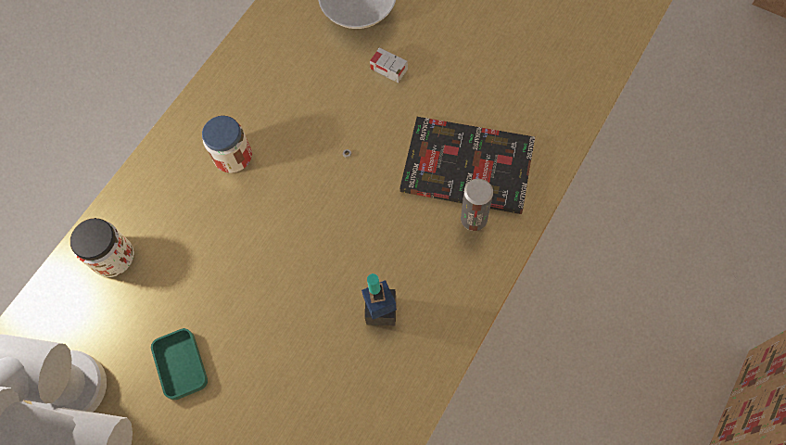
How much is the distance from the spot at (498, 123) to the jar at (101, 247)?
2.7 ft.
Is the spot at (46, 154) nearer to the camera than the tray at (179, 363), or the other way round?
The tray at (179, 363).
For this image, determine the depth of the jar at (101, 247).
4.5 ft.
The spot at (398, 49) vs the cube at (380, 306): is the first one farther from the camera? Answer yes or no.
Yes.
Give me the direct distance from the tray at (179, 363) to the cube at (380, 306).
1.3 ft.
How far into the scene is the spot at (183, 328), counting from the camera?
4.6 ft.
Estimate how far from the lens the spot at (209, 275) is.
4.8 ft.
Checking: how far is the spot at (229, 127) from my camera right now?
4.8 ft.
